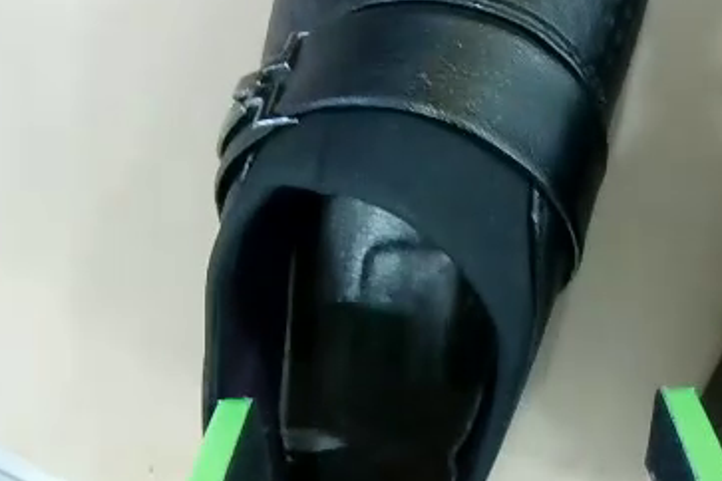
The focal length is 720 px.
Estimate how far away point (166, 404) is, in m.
0.250
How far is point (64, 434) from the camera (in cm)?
26.4
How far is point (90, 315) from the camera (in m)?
0.245
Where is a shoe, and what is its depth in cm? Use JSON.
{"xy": [414, 142], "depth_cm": 11.6}
